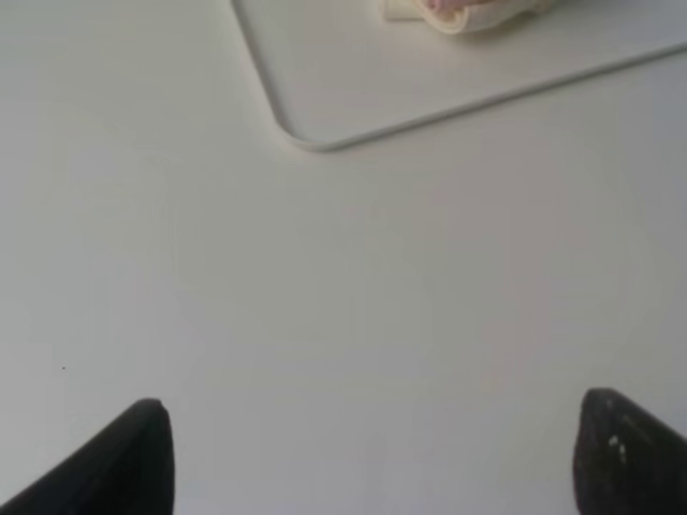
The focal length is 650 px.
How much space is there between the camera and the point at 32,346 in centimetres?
38.5

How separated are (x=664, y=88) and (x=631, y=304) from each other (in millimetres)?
186

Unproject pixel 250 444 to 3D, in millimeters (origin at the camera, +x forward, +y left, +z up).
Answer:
(363, 50, -106)

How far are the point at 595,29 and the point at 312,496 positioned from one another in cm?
41.1

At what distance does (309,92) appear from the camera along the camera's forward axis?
1.572ft

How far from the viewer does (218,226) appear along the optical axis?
425mm

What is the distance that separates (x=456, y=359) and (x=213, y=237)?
172 mm

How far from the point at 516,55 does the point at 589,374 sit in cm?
25.2

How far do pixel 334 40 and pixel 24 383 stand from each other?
0.321m

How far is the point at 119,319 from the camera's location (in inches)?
15.50

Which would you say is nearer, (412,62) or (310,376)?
(310,376)

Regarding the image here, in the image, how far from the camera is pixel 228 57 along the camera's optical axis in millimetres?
491

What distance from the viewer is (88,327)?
39.1 cm

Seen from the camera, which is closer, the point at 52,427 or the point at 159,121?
the point at 52,427

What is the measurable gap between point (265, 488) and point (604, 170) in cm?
31.0

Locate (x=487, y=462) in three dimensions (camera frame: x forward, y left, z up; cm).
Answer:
(36.6, -8.1, -11.6)

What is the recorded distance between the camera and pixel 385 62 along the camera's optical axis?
495 mm

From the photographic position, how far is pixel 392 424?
373mm

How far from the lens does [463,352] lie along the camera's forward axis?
15.53 inches

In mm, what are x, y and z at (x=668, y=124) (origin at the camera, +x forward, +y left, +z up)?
(481, -238, 94)
